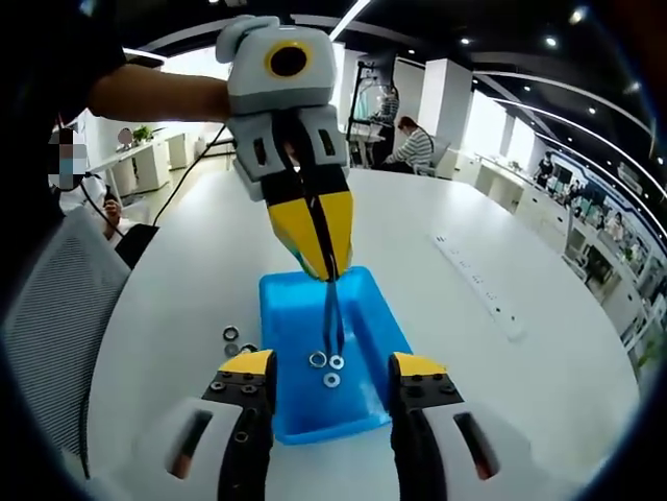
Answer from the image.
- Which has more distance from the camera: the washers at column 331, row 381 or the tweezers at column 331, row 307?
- the washers
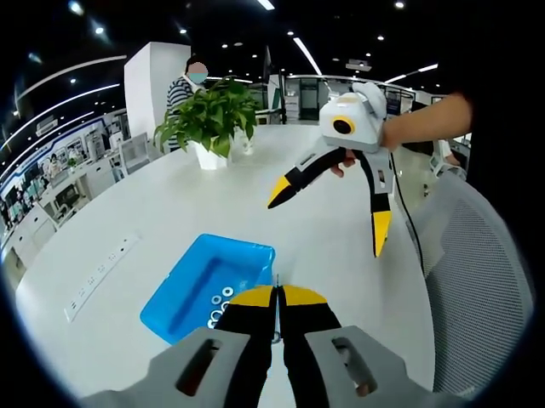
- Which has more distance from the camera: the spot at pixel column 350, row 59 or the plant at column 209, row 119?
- the spot at pixel column 350, row 59
